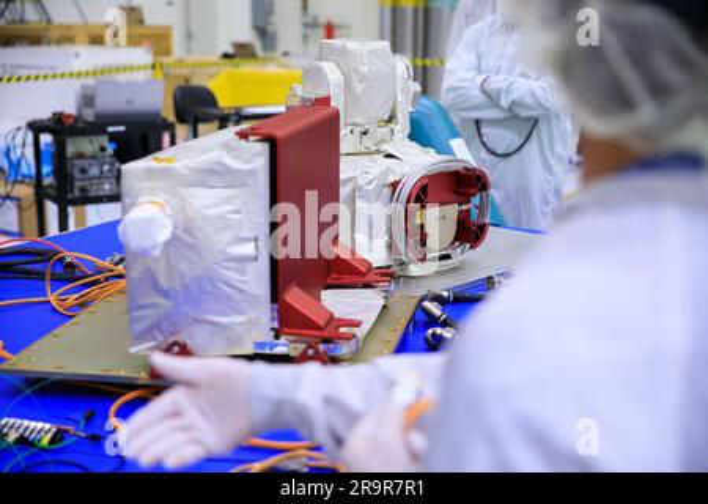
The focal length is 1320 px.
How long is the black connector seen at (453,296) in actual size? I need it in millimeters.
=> 139 millimeters.
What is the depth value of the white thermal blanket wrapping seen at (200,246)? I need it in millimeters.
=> 2416 millimeters.
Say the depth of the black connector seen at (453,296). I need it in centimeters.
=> 303.6 centimeters.
